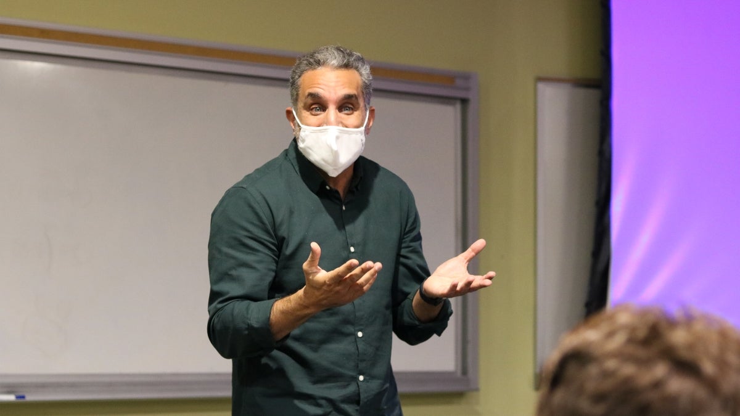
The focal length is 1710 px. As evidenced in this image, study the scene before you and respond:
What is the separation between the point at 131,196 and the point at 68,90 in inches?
17.2

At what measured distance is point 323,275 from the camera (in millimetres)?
3041

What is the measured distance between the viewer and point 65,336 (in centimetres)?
577

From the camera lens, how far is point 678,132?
22.5 feet

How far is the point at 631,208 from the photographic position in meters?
6.89

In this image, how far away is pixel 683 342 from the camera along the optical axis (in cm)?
112

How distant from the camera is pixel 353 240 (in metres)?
3.71

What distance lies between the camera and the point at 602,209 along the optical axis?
701 centimetres

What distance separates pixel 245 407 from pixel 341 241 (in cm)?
43

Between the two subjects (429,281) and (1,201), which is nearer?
(429,281)

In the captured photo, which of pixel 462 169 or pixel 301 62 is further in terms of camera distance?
pixel 462 169

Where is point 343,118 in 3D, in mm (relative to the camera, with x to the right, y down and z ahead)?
(-59, -198, 3771)

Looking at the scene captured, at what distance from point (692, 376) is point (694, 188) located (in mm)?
5783

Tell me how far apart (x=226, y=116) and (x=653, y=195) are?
176 centimetres

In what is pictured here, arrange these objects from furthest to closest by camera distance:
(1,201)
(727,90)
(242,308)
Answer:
(727,90) → (1,201) → (242,308)

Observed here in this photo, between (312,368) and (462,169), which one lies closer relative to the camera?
(312,368)

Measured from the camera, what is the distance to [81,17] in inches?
237

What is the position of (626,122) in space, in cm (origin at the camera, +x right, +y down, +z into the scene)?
(104, -34, 690)

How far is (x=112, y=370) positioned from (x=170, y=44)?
1.20 m

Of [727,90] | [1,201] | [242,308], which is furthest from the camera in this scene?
[727,90]

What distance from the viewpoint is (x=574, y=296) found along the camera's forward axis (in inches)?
288

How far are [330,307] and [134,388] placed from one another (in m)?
2.72

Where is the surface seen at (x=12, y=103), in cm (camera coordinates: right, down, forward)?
(-120, -35, 573)
